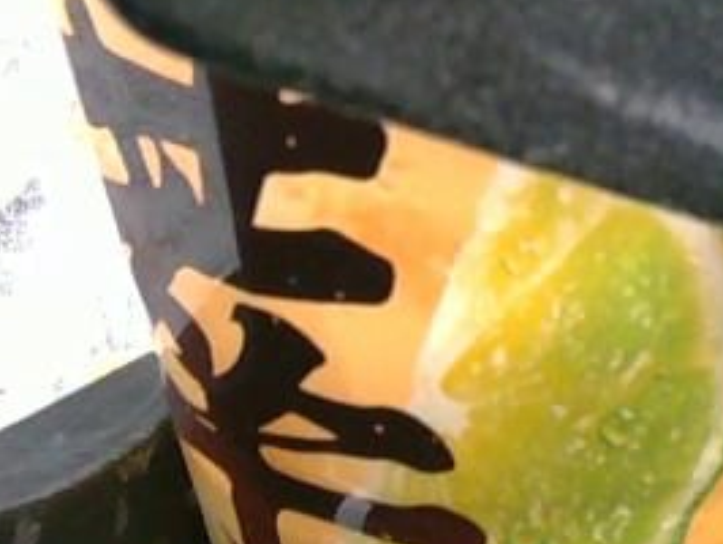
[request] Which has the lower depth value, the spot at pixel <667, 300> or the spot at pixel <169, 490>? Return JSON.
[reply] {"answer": "spot at pixel <667, 300>"}
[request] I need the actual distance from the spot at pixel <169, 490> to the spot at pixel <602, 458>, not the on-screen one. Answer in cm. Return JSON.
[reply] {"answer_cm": 3.5}
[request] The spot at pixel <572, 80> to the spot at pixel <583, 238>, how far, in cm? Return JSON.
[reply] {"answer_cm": 1.3}
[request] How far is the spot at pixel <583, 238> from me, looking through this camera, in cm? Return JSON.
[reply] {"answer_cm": 6.1}
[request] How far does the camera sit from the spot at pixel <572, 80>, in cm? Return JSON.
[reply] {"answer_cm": 5.0}
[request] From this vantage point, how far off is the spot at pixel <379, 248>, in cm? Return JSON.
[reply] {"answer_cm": 6.5}
